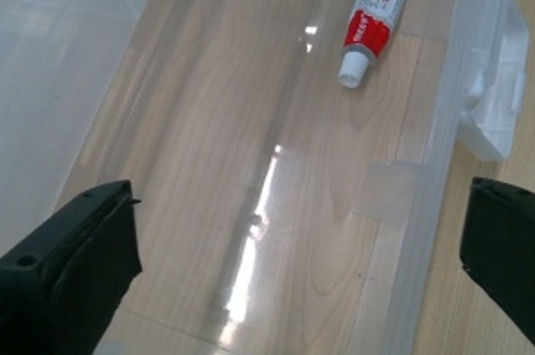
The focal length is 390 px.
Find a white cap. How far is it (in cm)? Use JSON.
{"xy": [354, 65], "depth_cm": 22.9}
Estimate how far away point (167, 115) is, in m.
0.26
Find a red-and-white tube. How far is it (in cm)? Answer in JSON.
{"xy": [377, 6], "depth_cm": 23.9}
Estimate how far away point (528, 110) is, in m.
0.22
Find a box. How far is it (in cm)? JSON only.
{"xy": [282, 167], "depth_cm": 23.5}
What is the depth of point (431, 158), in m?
0.22
